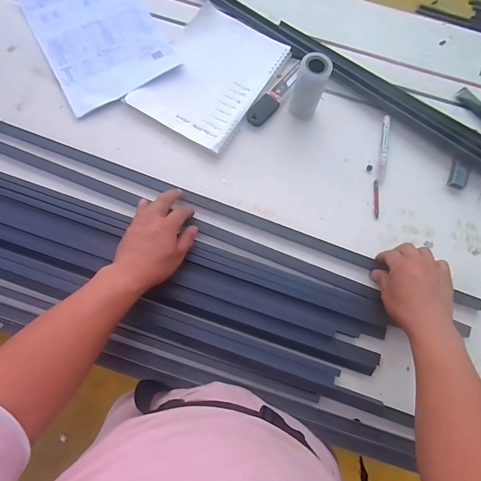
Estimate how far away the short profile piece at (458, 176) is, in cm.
58.1
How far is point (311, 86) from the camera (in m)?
0.537
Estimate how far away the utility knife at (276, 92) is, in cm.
60.5
